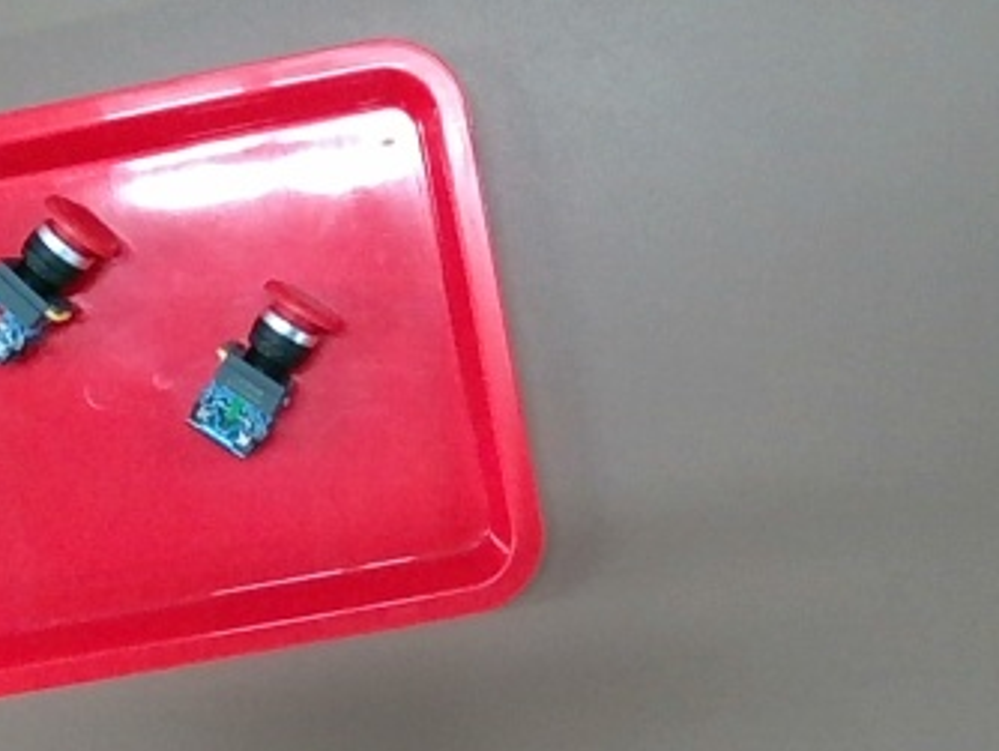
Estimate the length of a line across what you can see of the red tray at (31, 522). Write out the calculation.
True span ≈ 26.3 cm
Edges: (94, 97), (199, 659)
Span in pixels = √((199 - 94)² + (659 - 97)²) = 572 px
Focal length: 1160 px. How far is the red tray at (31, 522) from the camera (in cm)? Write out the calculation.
Distance = focal length · true span / span in pixels = 1160 · 26.3 / 572 = 53.3 cm
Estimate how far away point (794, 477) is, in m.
0.561
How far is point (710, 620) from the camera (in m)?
0.570
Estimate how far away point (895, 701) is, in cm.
57.3
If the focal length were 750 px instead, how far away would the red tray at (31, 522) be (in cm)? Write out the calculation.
Distance = focal length · true span / span in pixels = 750 · 26.3 / 572 = 34.5 cm
